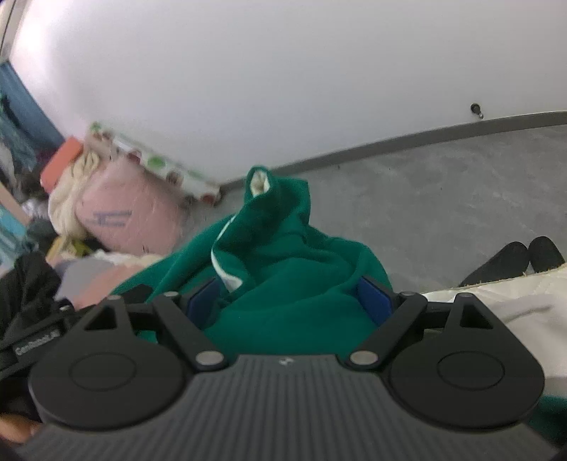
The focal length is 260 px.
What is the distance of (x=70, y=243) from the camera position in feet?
3.46

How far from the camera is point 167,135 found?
1145 mm

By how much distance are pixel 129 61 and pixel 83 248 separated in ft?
3.23

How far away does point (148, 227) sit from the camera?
1.18 metres

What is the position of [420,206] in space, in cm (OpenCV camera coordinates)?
(45.0, -5.2, 81.6)

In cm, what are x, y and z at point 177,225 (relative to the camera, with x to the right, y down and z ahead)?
(-58.6, 2.2, 132.2)

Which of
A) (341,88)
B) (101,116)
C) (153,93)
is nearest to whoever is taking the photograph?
(341,88)

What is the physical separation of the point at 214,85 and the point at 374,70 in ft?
1.94

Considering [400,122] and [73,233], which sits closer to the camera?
[400,122]

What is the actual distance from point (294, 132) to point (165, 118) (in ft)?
1.99

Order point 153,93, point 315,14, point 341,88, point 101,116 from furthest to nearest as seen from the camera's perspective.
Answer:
1. point 101,116
2. point 153,93
3. point 341,88
4. point 315,14

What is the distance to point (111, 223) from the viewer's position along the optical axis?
105.8 centimetres

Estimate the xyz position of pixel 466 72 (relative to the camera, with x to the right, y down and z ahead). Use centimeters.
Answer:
(59.3, -49.4, 62.0)

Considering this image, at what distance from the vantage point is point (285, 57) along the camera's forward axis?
76.6cm

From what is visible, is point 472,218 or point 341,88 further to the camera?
point 341,88

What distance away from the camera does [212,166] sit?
1.26 metres

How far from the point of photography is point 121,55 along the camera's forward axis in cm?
80.2

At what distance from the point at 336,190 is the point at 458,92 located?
622mm

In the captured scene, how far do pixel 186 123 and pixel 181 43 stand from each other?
0.39 meters

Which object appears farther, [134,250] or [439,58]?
[134,250]

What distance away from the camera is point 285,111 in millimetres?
942

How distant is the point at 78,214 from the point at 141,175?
1.277 feet

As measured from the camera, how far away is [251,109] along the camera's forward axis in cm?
95.9
